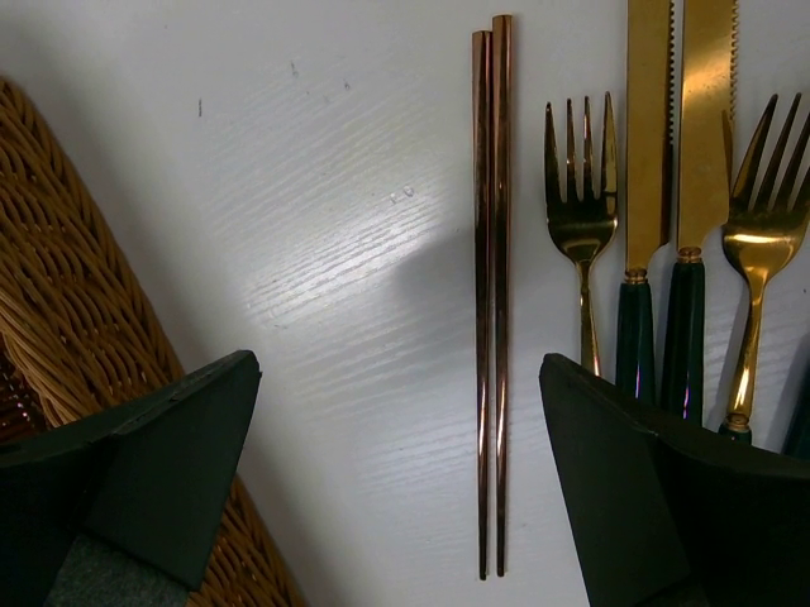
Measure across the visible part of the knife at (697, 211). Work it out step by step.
True size ≈ 1.5 cm
Endpoints: (678, 210), (726, 213)
Size in the image = √((726 − 678)² + (213 − 210)²) = 48 px
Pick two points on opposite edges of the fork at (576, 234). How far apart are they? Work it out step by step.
True size ≈ 2.2 cm
Endpoints: (551, 236), (614, 233)
Size in the image = √((614 − 551)² + (236 − 233)²) = 63 px
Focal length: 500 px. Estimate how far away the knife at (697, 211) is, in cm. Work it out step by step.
Depth = focal length × true size / size in the image = 500 × 1.5 / 48 = 15.6 cm
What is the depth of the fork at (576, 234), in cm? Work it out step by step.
Depth = focal length × true size / size in the image = 500 × 2.2 / 63 = 17.5 cm
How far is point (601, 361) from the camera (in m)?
0.190
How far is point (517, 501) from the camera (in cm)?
21.5
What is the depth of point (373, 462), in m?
0.230
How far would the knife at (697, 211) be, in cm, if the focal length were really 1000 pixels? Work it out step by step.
Depth = focal length × true size / size in the image = 1000 × 1.5 / 48 = 31.2 cm
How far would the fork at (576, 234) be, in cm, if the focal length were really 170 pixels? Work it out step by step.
Depth = focal length × true size / size in the image = 170 × 2.2 / 63 = 5.9 cm
